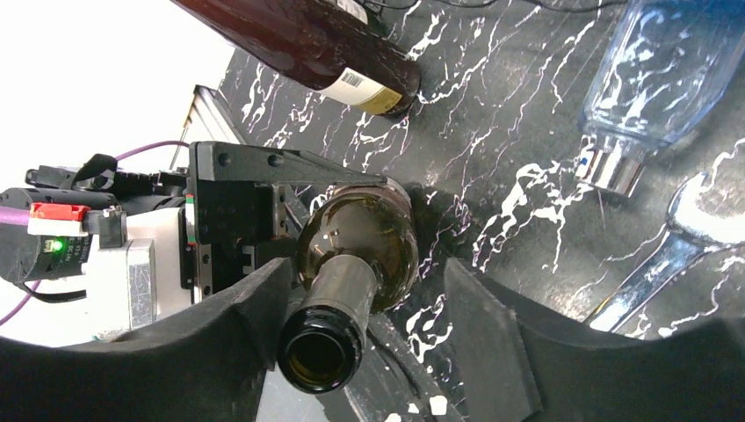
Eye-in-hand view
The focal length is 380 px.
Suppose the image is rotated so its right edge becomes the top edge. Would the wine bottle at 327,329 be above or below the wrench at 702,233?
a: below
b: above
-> a: below
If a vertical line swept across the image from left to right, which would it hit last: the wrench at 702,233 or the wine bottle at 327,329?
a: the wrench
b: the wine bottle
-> a: the wrench
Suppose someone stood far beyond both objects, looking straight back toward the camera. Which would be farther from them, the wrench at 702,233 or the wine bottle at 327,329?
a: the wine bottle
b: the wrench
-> a: the wine bottle
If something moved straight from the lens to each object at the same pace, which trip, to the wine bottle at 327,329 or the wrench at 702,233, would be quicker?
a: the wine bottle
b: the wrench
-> a: the wine bottle
